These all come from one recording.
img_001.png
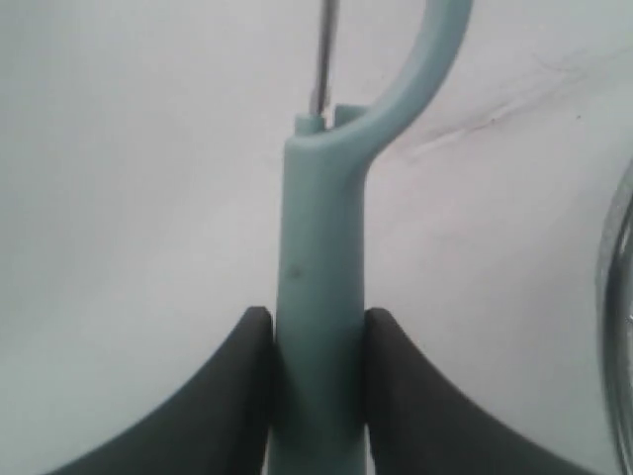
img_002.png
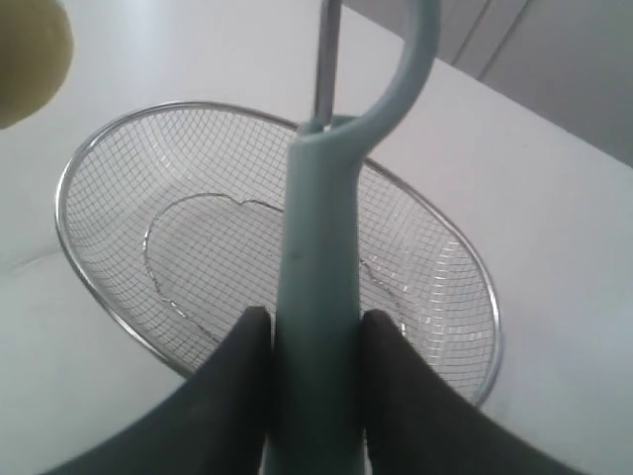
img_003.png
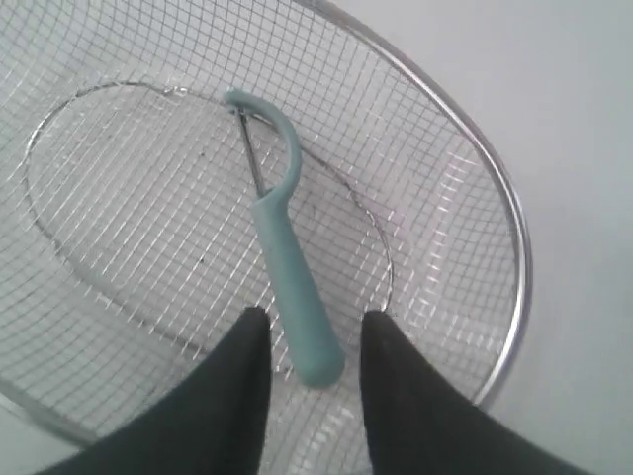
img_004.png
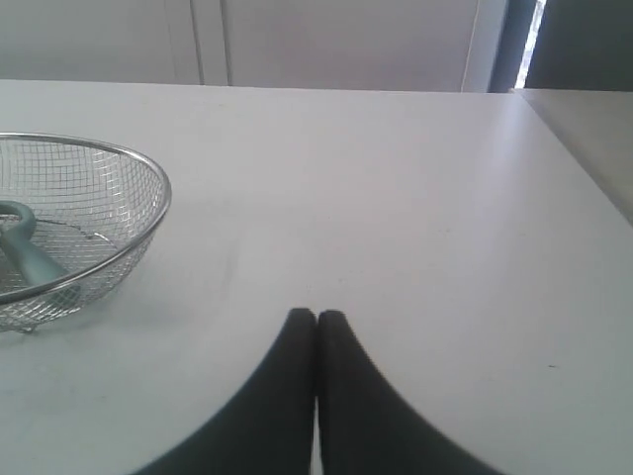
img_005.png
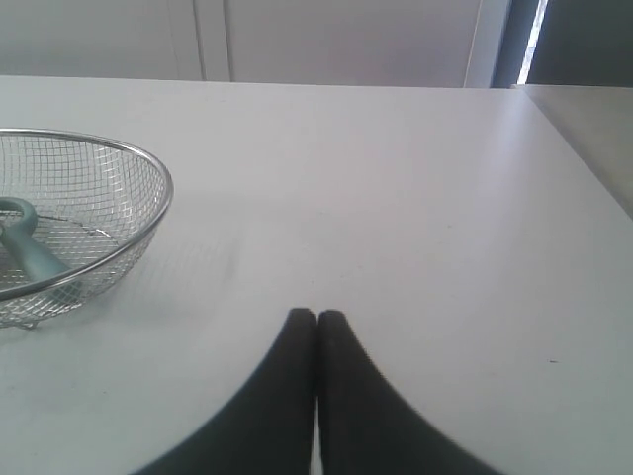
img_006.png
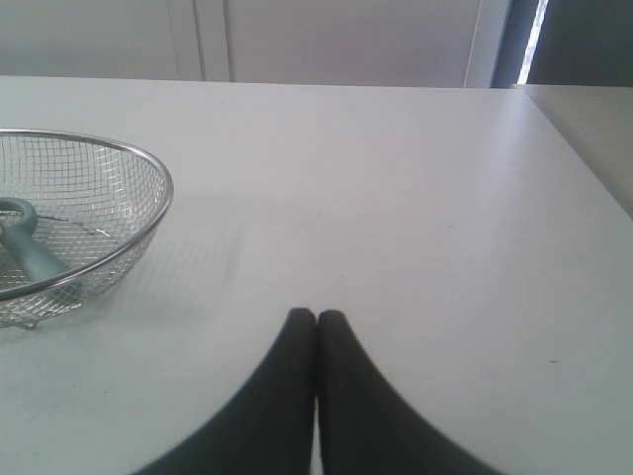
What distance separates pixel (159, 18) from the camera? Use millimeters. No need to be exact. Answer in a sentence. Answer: In camera coordinates, pixel (159, 18) has a depth of 1102 mm.
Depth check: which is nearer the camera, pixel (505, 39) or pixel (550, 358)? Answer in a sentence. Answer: Of pixel (550, 358) and pixel (505, 39), the one nearer the lens is pixel (550, 358).
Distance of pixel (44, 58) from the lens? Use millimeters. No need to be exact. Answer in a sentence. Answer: As far as I can tell, pixel (44, 58) is 1153 mm from the camera.
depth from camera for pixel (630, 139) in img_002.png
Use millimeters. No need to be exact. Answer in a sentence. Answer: The range from the camera to pixel (630, 139) in img_002.png is 1009 mm.
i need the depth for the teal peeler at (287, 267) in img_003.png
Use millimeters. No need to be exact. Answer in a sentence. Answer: The distance from the camera to the teal peeler at (287, 267) in img_003.png is 240 mm.
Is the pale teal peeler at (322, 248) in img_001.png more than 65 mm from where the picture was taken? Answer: Yes
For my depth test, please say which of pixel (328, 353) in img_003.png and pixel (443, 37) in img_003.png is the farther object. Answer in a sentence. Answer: Comparing how far pixel (328, 353) in img_003.png and pixel (443, 37) in img_003.png are from the camera, the farther is pixel (443, 37) in img_003.png.
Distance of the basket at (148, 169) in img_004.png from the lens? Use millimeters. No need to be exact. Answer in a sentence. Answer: In camera coordinates, the basket at (148, 169) in img_004.png has a depth of 388 mm.
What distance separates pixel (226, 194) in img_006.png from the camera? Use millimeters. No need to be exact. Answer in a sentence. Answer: Pixel (226, 194) in img_006.png sits 470 mm from the camera.
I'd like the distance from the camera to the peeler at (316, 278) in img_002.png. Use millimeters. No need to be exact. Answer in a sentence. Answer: Along the camera's viewing axis, the peeler at (316, 278) in img_002.png is 103 mm out.
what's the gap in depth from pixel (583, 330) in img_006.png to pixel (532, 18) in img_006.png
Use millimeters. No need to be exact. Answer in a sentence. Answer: Subtracting the depth of pixel (583, 330) in img_006.png from that of pixel (532, 18) in img_006.png gives 748 mm.
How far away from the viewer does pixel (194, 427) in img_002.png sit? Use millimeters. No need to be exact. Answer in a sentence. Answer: Pixel (194, 427) in img_002.png is at a depth of 69 mm.
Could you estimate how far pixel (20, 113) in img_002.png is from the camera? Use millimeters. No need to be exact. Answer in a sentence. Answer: The range from the camera to pixel (20, 113) in img_002.png is 155 mm.
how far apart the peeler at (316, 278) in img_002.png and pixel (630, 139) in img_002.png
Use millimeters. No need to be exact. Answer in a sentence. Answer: The vector from the peeler at (316, 278) in img_002.png to pixel (630, 139) in img_002.png has a length of 1127 mm.
